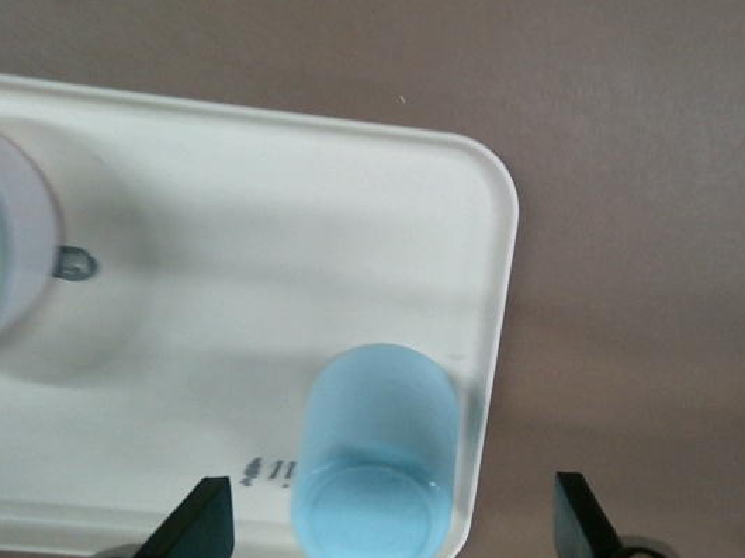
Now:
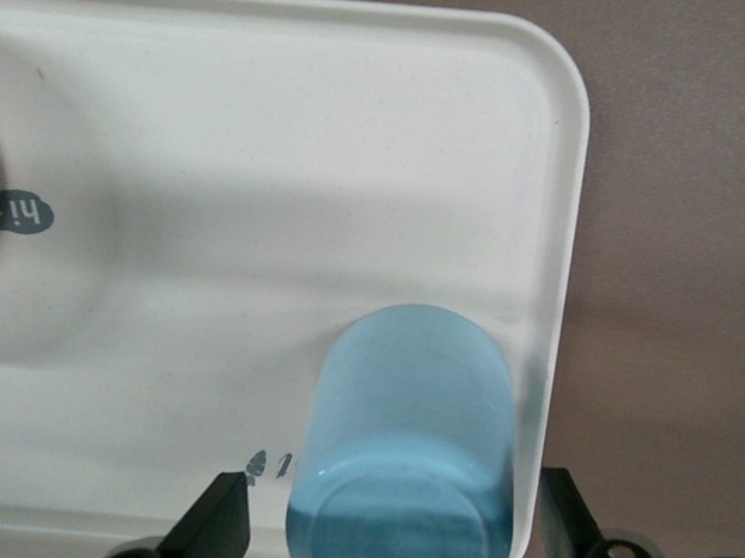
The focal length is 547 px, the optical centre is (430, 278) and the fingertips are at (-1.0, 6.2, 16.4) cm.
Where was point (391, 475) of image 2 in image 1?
[366, 473]
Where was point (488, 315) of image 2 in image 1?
[441, 353]
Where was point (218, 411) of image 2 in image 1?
[224, 425]
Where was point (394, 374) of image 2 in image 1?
[369, 399]
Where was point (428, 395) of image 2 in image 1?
[394, 415]
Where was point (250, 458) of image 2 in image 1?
[248, 464]
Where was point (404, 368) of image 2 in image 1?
[377, 395]
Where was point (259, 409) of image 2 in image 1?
[257, 424]
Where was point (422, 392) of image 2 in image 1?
[390, 413]
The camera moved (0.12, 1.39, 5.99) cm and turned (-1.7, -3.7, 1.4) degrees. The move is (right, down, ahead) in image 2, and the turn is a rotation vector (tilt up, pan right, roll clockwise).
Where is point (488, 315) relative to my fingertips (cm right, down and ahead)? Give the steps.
Match in image 1: (441, 353)
Lens distortion: small
With the camera's turn undone = (441, 353) rotated by (1.7, 3.7, -1.4) degrees = (478, 336)
Disparity in y = 336 − 315 = 21 px
Pixels from centre = 336 − 278 = 58 px
Depth = (focal length × move down − pixels from centre × move ahead) / disparity = (547 × 1.39 − 58 × 5.99) / 21 = (760.33 − 347.42) / 21 = 412.91 / 21 = 19.7 cm
Right of the camera = (x − centre x) × depth / focal length = (488 − 430) × 19.7 / 547 = 2.1 cm
Down from the camera = (y − centre y) × depth / focal length = (315 − 278) × 19.7 / 547 = 1.3 cm
From the fingertips = (right, down, depth) − fingertips = (2.1, 1.3, 19.7) − (-1.0, 6.2, 16.4) = (3.1, -4.9, 3.3) cm
Is that point where the fingertips would close? no
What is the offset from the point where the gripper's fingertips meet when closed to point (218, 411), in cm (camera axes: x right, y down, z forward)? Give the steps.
Match in image 1: (224, 425)
Lens distortion: small
With the camera's turn undone = (224, 425) rotated by (1.7, 3.7, -1.4) degrees = (268, 409)
Disparity in x = 268 − 218 = 50 px
Pixels from centre = 268 − 430 = -162 px
Depth = (focal length × move right − pixels from centre × move ahead) / disparity = (547 × 0.12 − (-162) × 5.99) / 50 = (65.64 − (-970.38)) / 50 = 1036.02 / 50 = 20.7 cm
Right of the camera = (x − centre x) × depth / focal length = (218 − 430) × 20.7 / 547 = -8.0 cm
Down from the camera = (y − centre y) × depth / focal length = (411 − 278) × 20.7 / 547 = 5.0 cm
From the fingertips = (right, down, depth) − fingertips = (-8.0, 5.0, 20.7) − (-1.0, 6.2, 16.4) = (-7.0, -1.2, 4.3) cm
Is that point where the fingertips would close? no
